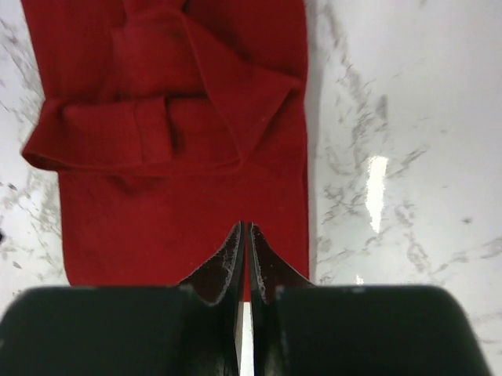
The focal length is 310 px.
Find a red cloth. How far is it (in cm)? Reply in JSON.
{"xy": [169, 131], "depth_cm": 19.6}
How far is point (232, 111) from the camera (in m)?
0.166
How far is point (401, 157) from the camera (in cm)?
20.4
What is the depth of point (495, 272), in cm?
20.8
